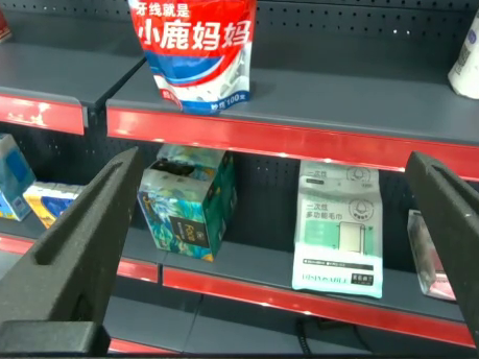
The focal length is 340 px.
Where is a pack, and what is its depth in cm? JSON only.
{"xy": [192, 18], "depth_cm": 38.2}
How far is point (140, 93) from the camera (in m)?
0.49
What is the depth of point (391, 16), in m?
0.59
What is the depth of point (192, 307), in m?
1.14
